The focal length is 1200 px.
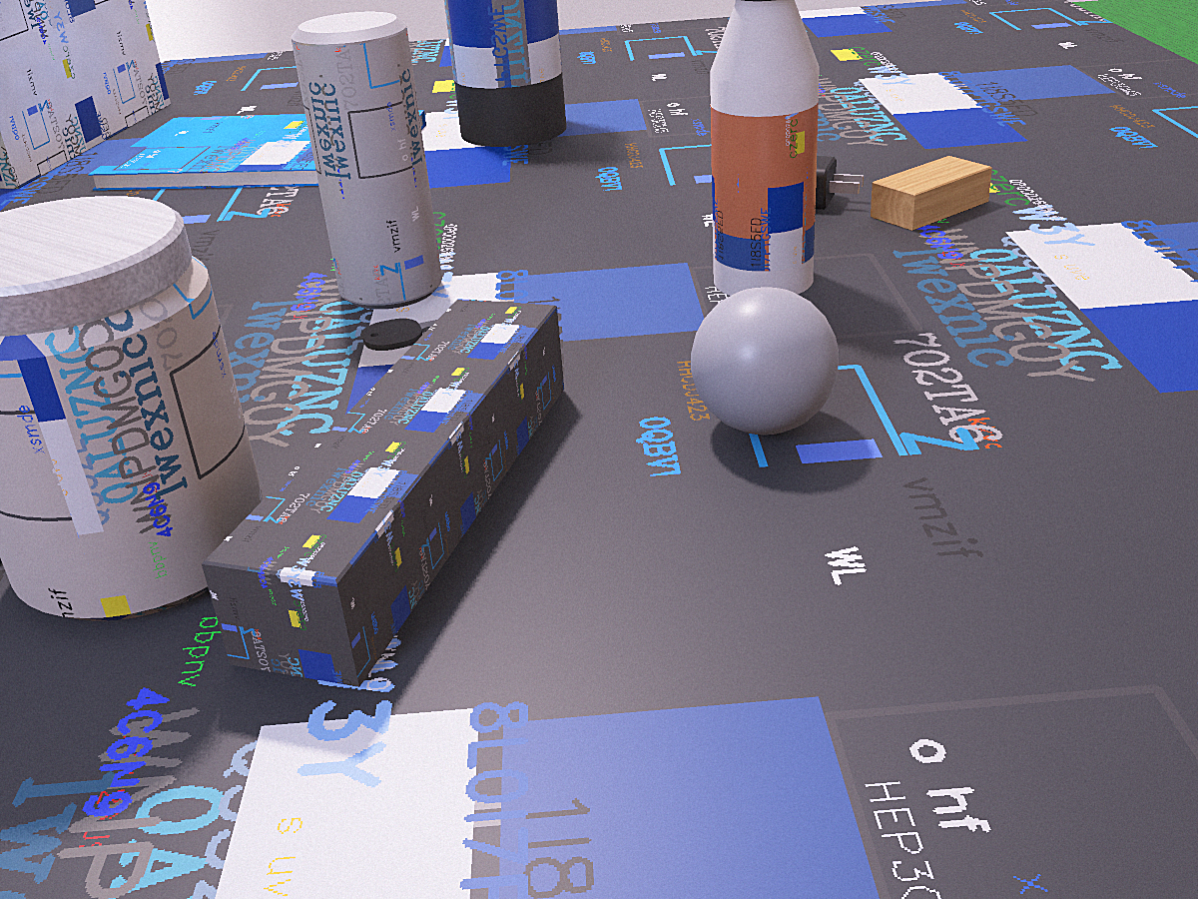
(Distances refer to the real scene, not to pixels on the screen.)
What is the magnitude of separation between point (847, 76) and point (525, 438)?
22.87 inches

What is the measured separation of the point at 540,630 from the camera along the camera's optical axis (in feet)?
1.241

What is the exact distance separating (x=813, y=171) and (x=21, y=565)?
37.5cm

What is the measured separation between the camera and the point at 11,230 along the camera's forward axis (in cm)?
37.7

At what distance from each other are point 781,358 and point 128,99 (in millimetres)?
701

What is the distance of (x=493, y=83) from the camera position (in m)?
0.808

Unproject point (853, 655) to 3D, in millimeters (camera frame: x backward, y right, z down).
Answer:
(-359, 76, 62)

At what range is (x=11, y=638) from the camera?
1.287 feet

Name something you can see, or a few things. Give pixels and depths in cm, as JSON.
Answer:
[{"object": "book", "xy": [217, 155], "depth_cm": 81.7}, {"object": "jar", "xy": [113, 411], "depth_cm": 35.7}]

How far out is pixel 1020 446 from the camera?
454 millimetres

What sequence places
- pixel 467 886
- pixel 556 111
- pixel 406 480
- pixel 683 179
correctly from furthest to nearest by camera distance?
pixel 556 111 > pixel 683 179 > pixel 406 480 > pixel 467 886

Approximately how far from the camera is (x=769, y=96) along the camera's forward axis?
533mm

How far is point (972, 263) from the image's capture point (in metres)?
0.605

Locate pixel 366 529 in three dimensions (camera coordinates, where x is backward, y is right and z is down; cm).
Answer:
(-36.1, -7.0, 2.4)

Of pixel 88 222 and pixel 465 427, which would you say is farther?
pixel 465 427

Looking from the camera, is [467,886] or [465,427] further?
[465,427]

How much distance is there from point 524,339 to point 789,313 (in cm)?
10.3

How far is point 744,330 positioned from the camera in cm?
44.0
